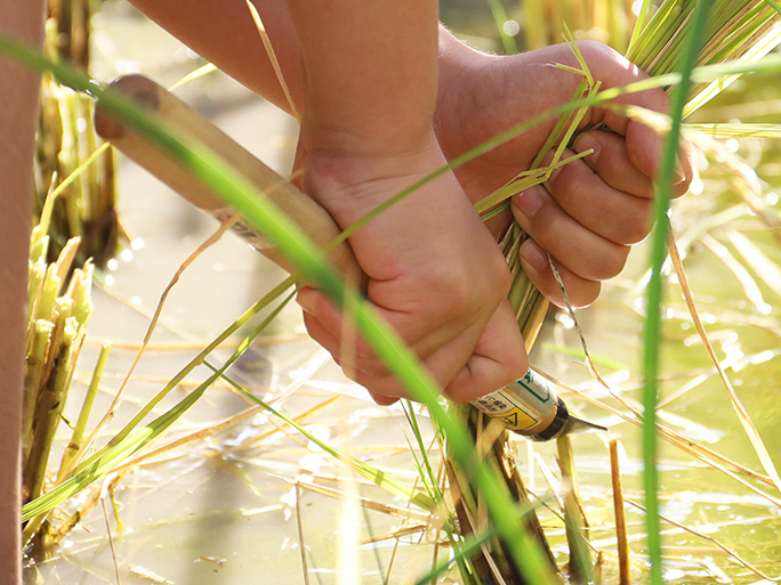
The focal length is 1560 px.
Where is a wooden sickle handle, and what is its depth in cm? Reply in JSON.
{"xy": [233, 159], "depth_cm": 51.7}
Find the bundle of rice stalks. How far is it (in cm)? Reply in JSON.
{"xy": [51, 360], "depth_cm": 66.4}
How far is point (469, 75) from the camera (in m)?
0.700
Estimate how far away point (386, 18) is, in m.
0.554
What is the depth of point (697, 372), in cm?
83.6
